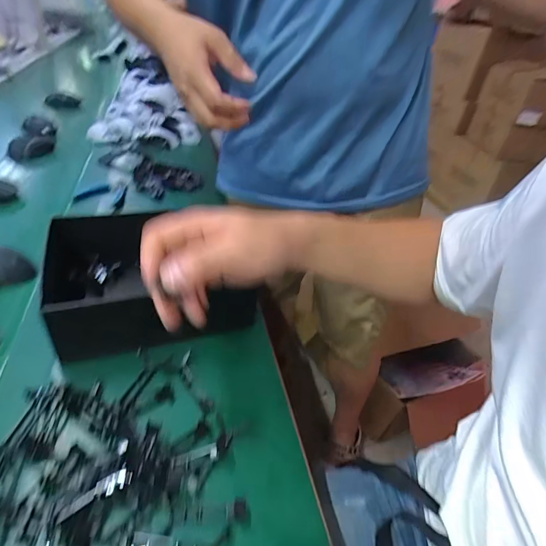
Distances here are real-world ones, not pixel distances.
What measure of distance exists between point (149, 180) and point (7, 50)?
148.4cm

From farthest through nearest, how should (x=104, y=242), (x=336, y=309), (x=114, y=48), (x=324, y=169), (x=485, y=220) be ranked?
(x=114, y=48)
(x=336, y=309)
(x=324, y=169)
(x=104, y=242)
(x=485, y=220)

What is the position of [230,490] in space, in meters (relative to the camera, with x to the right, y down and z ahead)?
(-0.039, 0.196, 0.317)

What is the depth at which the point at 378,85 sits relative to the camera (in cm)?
52.8

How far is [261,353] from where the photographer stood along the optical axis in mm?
471

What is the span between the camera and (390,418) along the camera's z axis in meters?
1.02

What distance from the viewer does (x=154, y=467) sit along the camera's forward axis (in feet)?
1.04

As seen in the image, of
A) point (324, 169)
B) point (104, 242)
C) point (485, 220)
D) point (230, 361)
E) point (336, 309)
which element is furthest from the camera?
point (336, 309)

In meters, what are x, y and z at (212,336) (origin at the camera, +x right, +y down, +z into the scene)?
(-0.078, 0.083, 0.456)

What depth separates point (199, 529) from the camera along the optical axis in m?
0.29

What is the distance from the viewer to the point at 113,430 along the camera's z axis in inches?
13.46

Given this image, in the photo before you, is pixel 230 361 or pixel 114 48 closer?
pixel 230 361

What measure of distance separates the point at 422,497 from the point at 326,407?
2.814 ft

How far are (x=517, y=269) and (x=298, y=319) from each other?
757 mm

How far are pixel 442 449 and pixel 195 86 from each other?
0.56 m

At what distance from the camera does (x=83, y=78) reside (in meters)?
1.92

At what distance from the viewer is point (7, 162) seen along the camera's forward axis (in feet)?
2.51

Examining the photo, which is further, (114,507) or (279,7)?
(279,7)

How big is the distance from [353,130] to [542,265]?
0.37 metres

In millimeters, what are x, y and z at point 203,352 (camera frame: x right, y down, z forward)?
(-90, 102, 451)

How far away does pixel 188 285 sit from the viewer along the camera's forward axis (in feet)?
0.93

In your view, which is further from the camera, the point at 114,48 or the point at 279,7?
the point at 114,48

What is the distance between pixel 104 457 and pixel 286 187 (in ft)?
1.56
